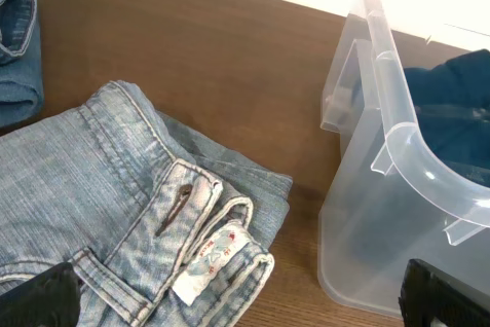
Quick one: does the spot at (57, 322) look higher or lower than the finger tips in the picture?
lower
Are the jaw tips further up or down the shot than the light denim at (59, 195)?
down
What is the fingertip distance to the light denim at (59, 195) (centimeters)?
14.2 centimeters
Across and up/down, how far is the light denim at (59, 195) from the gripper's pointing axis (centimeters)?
left 10.5 centimeters, down 2.9 centimeters
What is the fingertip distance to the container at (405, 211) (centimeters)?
9.1 centimeters
